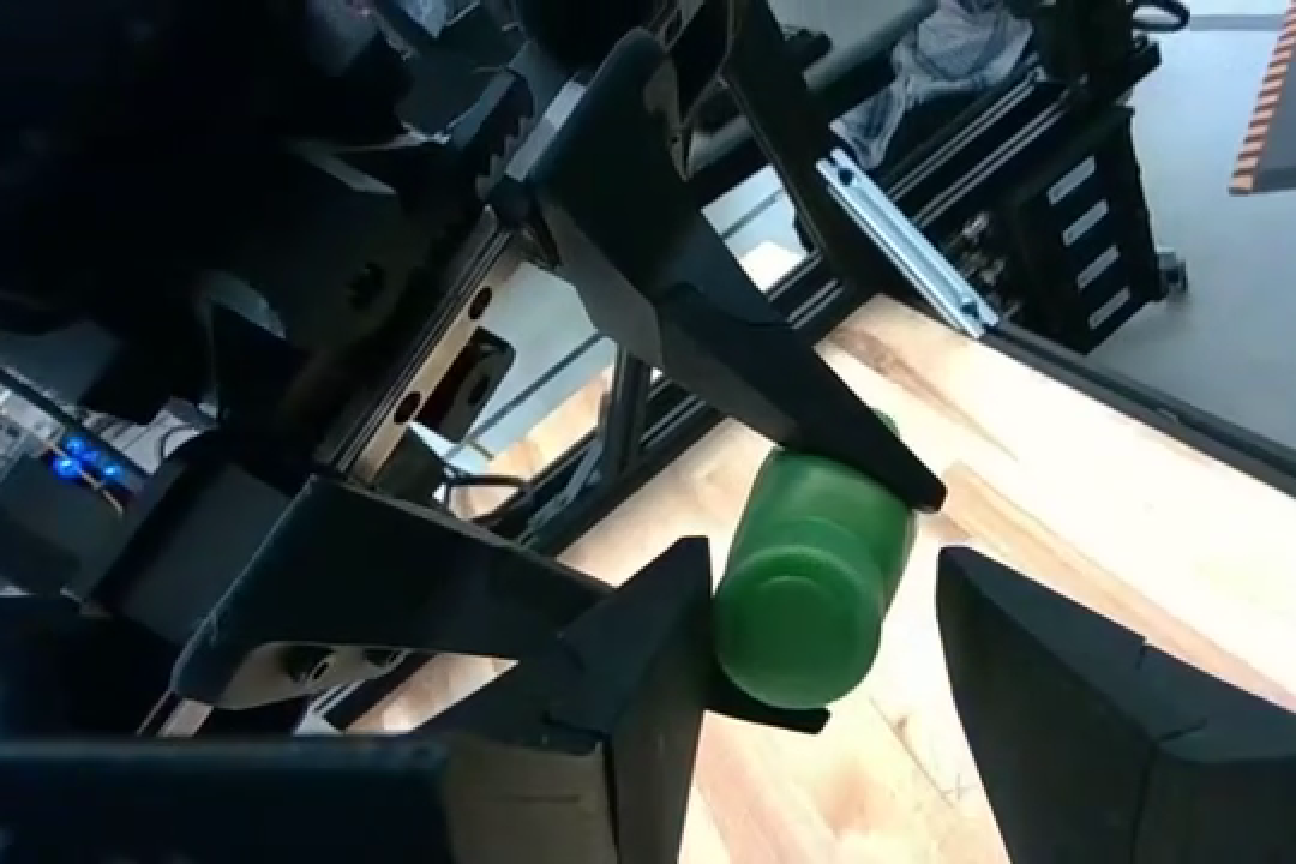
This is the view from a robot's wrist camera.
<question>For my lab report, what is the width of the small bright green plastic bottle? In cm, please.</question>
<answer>2.2</answer>
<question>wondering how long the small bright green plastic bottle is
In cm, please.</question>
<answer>3.5</answer>
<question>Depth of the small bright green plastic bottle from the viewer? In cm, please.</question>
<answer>10.6</answer>
